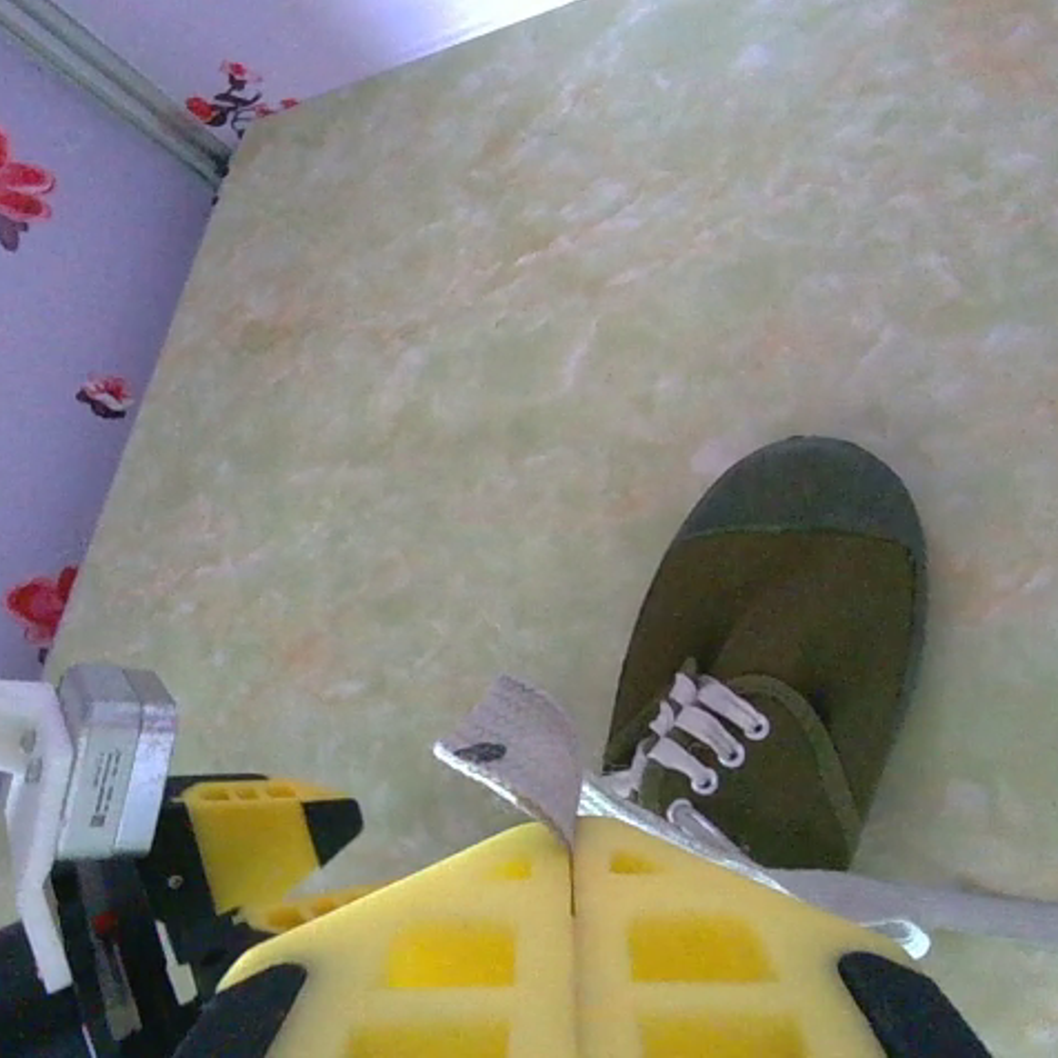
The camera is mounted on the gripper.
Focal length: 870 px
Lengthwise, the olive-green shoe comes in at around 0.141 m.
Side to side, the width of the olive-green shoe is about 0.097 m.
